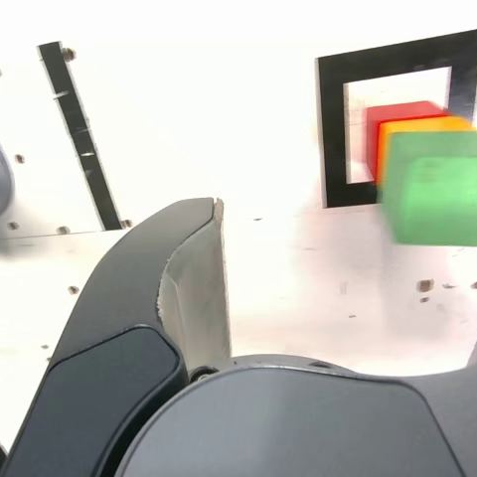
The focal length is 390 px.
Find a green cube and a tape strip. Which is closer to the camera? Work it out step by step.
Green cube: pixel (444, 188), depth ~ 15.6 cm
Tape strip: pixel (81, 134), depth ~ 30.3 cm
Compare the depths: 15.6 < 30.3
Answer: green cube
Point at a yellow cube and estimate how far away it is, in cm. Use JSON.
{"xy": [420, 126], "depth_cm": 20.0}
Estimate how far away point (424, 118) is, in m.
0.213
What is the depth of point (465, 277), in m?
0.305
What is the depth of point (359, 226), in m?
0.300
